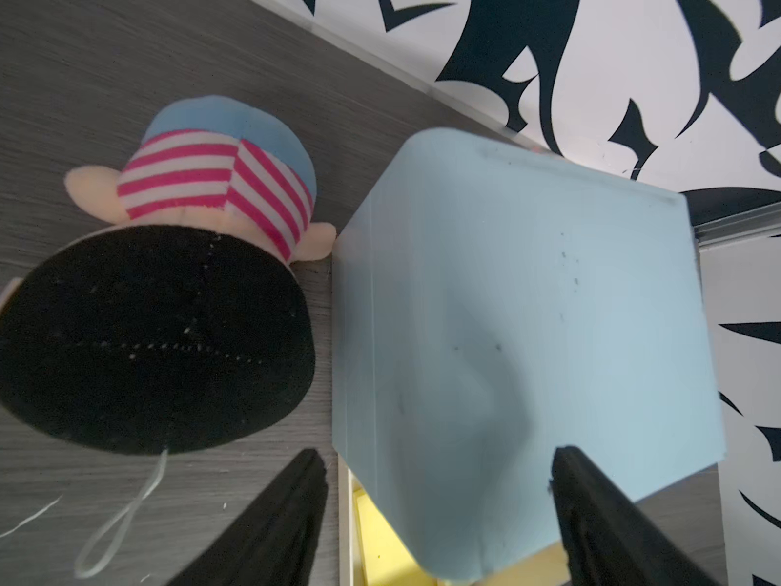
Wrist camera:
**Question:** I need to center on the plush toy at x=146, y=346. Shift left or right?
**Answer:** left

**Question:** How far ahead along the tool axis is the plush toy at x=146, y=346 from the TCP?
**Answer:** about 3.2 cm

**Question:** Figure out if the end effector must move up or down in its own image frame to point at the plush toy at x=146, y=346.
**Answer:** up

